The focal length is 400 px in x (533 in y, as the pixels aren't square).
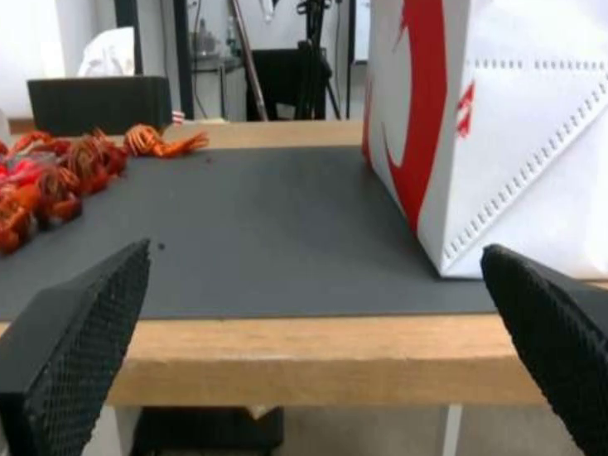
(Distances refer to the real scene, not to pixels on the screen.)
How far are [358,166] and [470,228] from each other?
25.7 cm

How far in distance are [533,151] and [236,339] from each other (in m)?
0.18

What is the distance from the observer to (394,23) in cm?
30.9

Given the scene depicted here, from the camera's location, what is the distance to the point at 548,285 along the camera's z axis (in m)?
0.10

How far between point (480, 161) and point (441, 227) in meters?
0.04

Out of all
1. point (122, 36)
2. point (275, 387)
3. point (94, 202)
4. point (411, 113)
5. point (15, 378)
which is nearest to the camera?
point (15, 378)

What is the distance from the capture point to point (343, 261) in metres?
0.27

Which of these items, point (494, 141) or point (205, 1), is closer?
point (494, 141)

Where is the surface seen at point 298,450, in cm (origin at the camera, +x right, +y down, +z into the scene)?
(-1.7, 50.8, 121.3)

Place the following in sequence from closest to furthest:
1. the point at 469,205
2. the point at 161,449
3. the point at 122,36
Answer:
the point at 469,205
the point at 122,36
the point at 161,449

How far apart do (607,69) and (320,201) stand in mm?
220

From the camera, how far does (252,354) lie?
0.19 meters

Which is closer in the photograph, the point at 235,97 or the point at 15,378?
the point at 15,378

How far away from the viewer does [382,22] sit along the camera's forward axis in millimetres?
336

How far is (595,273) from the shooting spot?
24.6 cm

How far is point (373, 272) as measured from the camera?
0.845 ft

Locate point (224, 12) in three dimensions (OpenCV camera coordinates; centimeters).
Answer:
(-54.5, -111.6, 275.7)

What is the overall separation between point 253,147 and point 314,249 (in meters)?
0.34

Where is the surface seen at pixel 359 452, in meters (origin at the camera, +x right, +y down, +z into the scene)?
(0.168, 0.509, 1.214)

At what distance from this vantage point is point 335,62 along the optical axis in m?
2.69

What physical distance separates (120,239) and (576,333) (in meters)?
0.30

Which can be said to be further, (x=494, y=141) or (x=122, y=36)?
(x=122, y=36)

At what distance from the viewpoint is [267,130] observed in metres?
0.75
